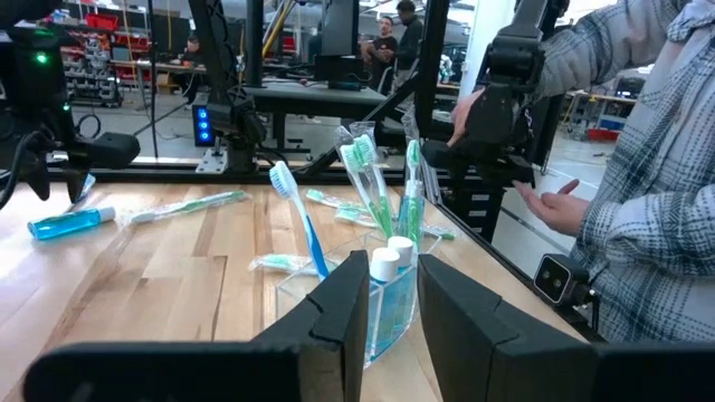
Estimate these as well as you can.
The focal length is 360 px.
further back: point (360, 257) or point (349, 381): point (360, 257)
point (463, 364) to point (9, 142) dist: 48.1 centimetres
sensor-to-point (444, 343) distance: 8.1 centimetres
point (9, 142) distance from lens: 36.0 centimetres
depth of point (463, 364): 7.1 centimetres
3D dist point (312, 336) to point (444, 343): 3.5 centimetres
depth to point (312, 336): 6.0 centimetres
